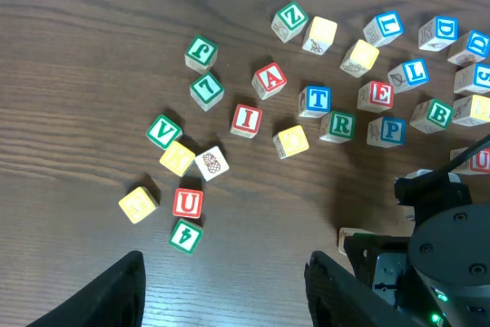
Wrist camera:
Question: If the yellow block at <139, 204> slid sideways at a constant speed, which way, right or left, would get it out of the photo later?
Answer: right

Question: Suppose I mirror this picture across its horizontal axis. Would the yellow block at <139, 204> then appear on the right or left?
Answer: left

